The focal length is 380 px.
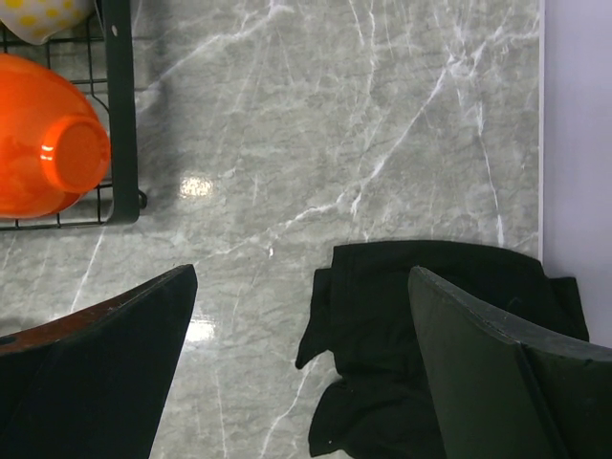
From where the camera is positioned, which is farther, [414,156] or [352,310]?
[414,156]

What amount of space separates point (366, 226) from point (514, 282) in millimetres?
147

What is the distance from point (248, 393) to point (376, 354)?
12.9cm

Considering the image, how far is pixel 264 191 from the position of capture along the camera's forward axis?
354 millimetres

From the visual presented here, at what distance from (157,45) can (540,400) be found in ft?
1.285

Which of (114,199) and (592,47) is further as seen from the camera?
(592,47)

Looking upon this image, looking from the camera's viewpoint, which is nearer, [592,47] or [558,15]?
[592,47]

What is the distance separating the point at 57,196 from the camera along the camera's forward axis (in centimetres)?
25.1

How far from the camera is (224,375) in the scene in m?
0.360

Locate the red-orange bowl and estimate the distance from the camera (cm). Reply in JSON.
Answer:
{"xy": [47, 153], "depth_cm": 22.9}

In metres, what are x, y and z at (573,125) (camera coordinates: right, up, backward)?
(0.248, 0.097, -0.355)

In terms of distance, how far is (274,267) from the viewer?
0.357 meters

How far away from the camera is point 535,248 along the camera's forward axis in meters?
0.364

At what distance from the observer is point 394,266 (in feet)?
1.139

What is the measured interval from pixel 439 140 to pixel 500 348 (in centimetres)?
31.1

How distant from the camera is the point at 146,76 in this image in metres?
0.347

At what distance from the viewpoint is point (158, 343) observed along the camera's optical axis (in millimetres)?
114

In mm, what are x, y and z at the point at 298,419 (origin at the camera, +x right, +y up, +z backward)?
(-14, -186, -363)
